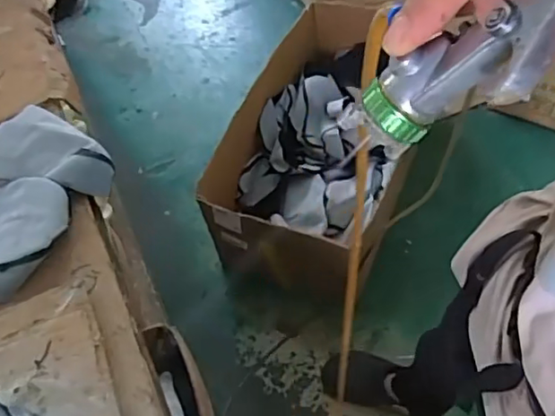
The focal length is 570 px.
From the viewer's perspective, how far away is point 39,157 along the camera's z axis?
1.000 m

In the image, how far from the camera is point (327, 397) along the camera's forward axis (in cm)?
141.2

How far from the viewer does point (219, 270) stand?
161.8 centimetres

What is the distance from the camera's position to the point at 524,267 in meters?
0.514

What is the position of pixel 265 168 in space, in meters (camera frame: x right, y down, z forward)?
(-0.034, -0.116, 1.672)

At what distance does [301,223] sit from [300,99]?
415mm

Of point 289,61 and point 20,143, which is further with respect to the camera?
point 289,61

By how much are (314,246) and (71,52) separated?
1686 mm

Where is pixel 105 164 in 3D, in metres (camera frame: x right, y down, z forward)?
(-0.271, -0.068, 0.902)

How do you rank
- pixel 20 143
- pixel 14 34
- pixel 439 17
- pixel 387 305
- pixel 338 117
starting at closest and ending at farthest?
pixel 439 17 < pixel 20 143 < pixel 14 34 < pixel 387 305 < pixel 338 117

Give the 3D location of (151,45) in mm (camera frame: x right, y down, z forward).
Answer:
(-527, -678, 2386)

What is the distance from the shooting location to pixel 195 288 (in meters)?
1.587

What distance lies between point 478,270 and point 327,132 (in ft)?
3.593

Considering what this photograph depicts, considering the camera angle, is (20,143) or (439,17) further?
(20,143)

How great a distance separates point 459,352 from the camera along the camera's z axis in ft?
2.405

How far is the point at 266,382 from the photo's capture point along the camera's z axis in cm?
144.9

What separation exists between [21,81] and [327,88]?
2.912 ft

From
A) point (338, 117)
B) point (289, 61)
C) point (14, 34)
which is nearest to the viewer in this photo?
point (14, 34)

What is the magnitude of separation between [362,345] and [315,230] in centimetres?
31.9

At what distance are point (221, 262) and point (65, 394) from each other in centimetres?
93.7

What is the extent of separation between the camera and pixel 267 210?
5.082 ft

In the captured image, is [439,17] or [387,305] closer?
[439,17]

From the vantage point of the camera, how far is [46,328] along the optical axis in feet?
2.413
